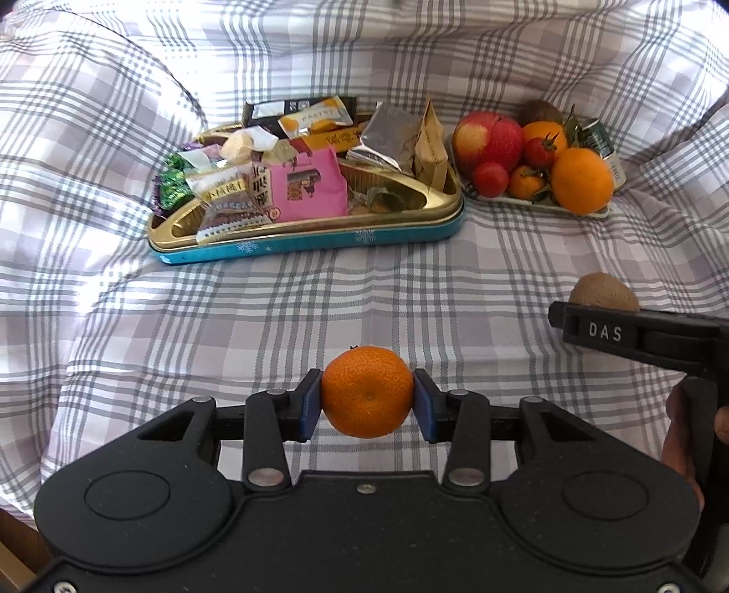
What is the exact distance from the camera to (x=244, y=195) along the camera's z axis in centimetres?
26.0

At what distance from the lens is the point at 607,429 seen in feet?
0.619

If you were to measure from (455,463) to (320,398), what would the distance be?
0.075m

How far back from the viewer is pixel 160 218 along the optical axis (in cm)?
28.0

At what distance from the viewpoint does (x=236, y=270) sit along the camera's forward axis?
0.907 feet

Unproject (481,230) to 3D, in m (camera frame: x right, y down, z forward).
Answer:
(0.104, -0.062, 0.298)

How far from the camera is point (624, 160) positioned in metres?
0.345

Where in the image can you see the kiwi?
(602, 292)

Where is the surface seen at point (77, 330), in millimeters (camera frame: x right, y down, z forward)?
(-289, 32, 245)

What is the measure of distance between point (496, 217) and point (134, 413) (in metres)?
0.359

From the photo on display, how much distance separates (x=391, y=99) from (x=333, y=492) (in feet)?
1.415

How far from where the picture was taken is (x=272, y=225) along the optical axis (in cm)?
26.6

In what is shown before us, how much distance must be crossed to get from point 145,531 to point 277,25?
1.229 ft

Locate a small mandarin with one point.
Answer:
(367, 396)

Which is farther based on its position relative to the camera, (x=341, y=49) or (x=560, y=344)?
(x=341, y=49)

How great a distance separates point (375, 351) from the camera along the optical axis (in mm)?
141

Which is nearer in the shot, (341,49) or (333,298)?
(333,298)

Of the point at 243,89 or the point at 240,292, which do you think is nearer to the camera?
the point at 240,292

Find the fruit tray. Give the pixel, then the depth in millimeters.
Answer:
(515, 200), 305 millimeters

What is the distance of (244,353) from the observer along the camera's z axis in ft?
0.762
